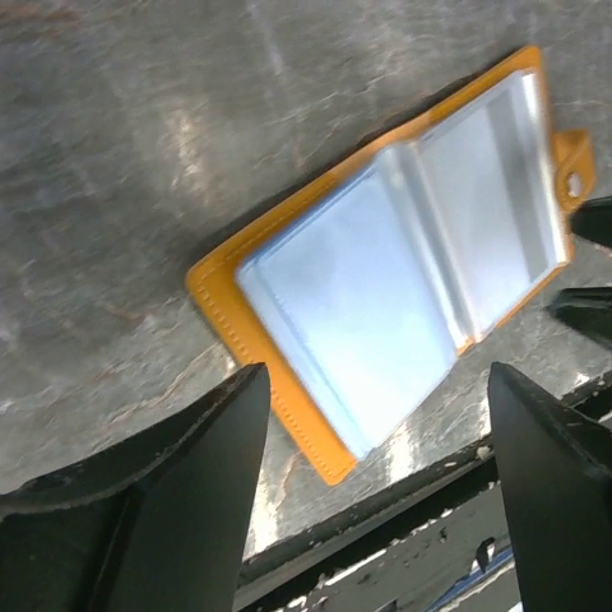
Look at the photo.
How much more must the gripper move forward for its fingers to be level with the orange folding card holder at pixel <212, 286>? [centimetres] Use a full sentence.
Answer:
The along-axis distance from the fingertips to the orange folding card holder at pixel <212, 286> works out to 2.7 centimetres.
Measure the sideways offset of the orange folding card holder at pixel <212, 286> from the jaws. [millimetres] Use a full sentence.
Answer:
The arm's lateral step to align the jaws with the orange folding card holder at pixel <212, 286> is 48 millimetres to the left.
